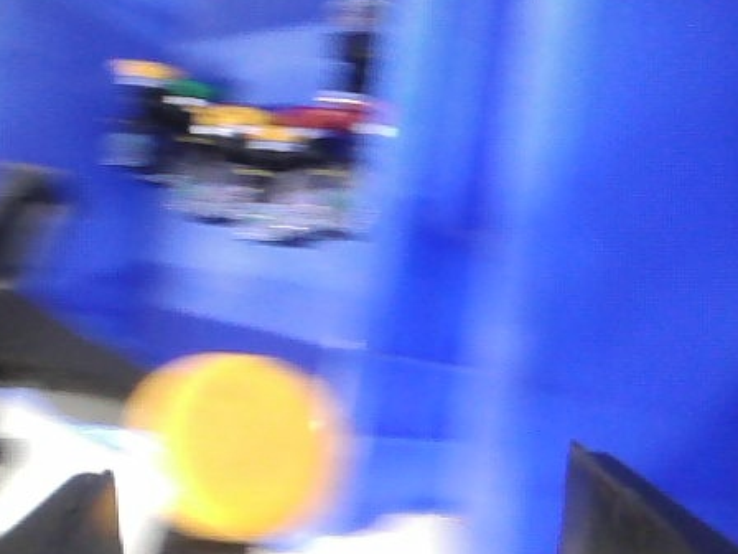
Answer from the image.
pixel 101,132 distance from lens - 61.2 centimetres
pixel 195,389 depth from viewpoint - 15.8 centimetres
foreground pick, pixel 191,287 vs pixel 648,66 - pixel 648,66
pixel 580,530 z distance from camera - 10.9 centimetres
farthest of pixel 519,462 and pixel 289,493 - pixel 519,462
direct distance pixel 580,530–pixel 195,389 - 8.0 centimetres
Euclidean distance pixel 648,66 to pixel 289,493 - 16.2 centimetres
